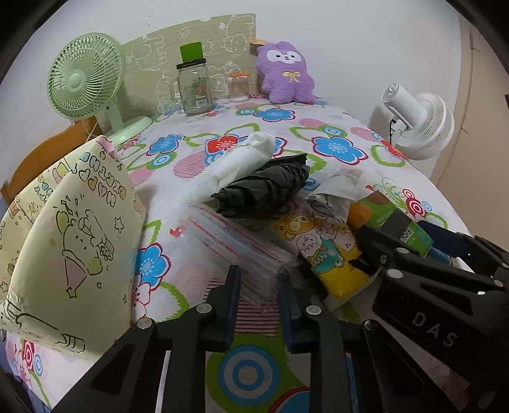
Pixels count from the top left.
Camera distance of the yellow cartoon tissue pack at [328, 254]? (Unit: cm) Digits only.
11.4
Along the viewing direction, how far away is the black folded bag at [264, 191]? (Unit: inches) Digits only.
4.6
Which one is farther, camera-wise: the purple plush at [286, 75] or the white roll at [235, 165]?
purple plush
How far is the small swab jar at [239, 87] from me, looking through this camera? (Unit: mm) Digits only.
425
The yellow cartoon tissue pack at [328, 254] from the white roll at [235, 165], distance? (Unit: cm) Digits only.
8.8
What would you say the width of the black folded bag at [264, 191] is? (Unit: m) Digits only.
0.034
